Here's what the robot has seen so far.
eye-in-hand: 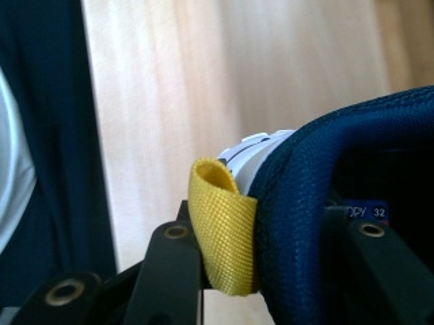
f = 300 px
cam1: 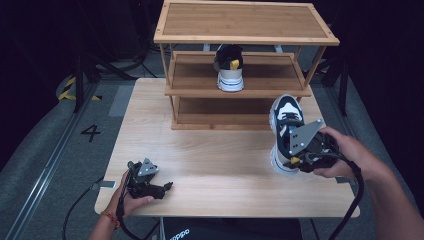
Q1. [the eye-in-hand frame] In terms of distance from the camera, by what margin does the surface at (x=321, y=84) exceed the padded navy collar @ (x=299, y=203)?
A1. About 9.7 inches

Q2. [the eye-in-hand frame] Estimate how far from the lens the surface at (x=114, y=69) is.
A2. About 11.1 inches

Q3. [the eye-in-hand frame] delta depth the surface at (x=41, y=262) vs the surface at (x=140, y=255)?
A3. About 2.1 inches

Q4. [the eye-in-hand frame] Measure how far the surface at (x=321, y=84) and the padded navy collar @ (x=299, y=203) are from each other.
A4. About 11.0 inches

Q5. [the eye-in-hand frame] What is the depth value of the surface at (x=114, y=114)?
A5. About 11.0 inches

